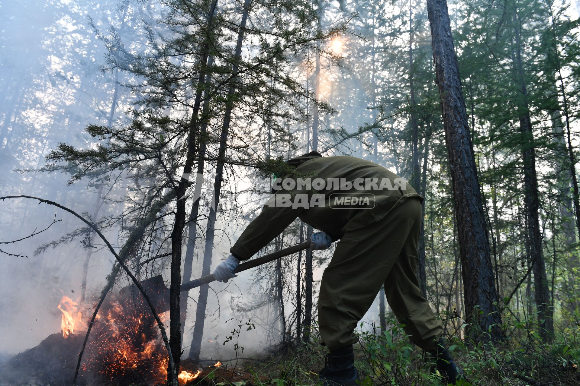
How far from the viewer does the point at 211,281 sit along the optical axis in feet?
9.26

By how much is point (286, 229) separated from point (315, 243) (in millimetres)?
4768

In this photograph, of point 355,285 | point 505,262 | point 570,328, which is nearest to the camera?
point 355,285

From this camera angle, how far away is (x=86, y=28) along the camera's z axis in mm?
17016

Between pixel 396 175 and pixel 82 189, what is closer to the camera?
pixel 396 175

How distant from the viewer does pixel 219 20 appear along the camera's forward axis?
3080mm

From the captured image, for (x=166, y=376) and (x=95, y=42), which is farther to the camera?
(x=95, y=42)

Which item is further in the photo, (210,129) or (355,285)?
(210,129)

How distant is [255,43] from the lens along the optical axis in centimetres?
617

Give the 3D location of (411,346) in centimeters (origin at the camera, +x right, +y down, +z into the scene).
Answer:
(96, 122, 232)

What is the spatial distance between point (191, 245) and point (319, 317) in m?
5.76

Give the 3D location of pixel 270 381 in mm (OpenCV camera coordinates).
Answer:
(-167, 1622, 2510)

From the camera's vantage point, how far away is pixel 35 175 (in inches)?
769

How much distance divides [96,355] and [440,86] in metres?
7.15

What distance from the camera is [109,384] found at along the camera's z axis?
423 centimetres

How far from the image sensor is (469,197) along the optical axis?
4352mm

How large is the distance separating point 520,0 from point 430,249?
7.79 metres

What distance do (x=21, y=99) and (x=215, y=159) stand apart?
2224 cm

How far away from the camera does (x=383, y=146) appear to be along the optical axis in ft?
35.7

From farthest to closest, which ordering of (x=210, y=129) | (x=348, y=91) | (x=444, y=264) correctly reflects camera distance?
(x=444, y=264) > (x=348, y=91) > (x=210, y=129)

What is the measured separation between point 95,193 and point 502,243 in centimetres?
2021

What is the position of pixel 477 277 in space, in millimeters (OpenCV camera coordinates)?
(2605, 1182, 4070)

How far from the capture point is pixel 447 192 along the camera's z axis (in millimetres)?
9023
